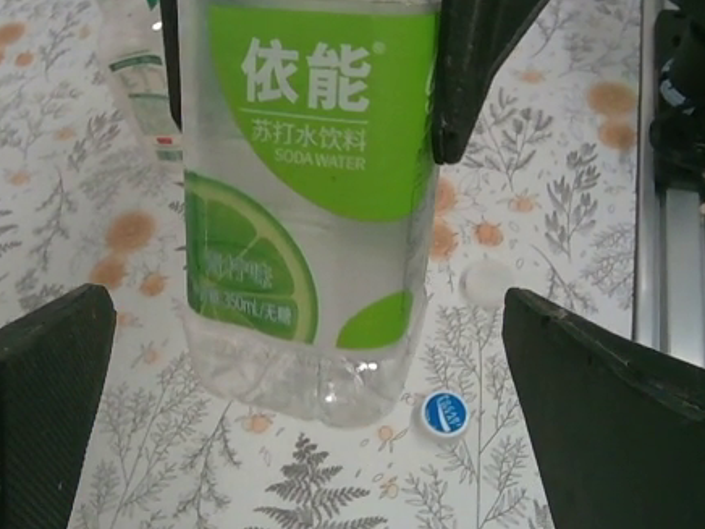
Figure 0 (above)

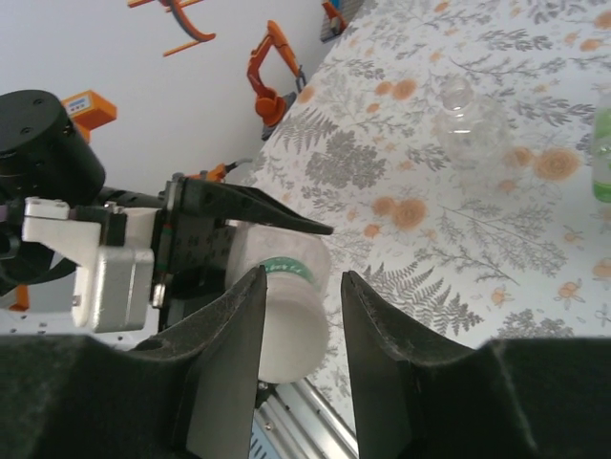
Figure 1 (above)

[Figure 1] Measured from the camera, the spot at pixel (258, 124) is 31.7 in away.
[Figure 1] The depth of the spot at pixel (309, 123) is 27.4 in.
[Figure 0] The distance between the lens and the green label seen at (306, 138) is 4.9 in.
